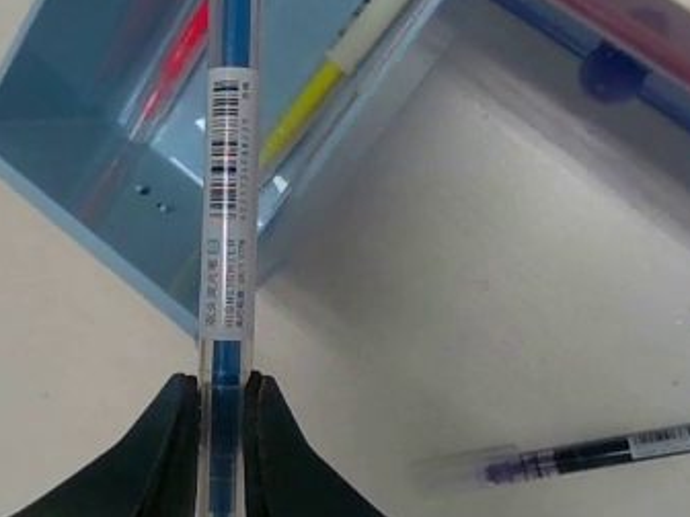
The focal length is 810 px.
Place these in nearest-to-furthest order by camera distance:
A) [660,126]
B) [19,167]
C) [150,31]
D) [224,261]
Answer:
[224,261]
[19,167]
[150,31]
[660,126]

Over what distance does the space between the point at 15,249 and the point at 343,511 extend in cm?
31.2

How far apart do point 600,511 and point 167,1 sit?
0.25m

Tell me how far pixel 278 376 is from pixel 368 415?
0.135 ft

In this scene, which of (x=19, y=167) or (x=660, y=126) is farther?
(x=660, y=126)

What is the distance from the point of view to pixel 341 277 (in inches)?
12.83

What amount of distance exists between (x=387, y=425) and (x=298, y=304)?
6.2 cm

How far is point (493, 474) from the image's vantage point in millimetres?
323

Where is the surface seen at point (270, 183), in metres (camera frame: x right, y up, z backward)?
(-0.022, 0.022, -0.237)

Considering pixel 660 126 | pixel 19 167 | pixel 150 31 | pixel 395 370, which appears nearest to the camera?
pixel 19 167

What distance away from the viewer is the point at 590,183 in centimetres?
30.3

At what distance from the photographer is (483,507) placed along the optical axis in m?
0.33

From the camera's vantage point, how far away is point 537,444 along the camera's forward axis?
1.050 ft

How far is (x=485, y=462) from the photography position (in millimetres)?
325

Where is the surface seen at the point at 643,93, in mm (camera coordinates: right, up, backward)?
(101, 56, -290)

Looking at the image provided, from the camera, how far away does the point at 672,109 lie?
0.29 m

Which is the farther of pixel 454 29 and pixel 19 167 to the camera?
pixel 454 29

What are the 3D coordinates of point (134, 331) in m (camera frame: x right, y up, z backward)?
(-0.093, -0.032, -0.348)

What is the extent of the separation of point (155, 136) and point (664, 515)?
236 millimetres

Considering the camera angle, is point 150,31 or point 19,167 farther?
point 150,31

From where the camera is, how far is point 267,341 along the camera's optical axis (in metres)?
0.34

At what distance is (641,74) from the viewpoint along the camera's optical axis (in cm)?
25.6

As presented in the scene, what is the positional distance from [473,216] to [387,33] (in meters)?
0.11
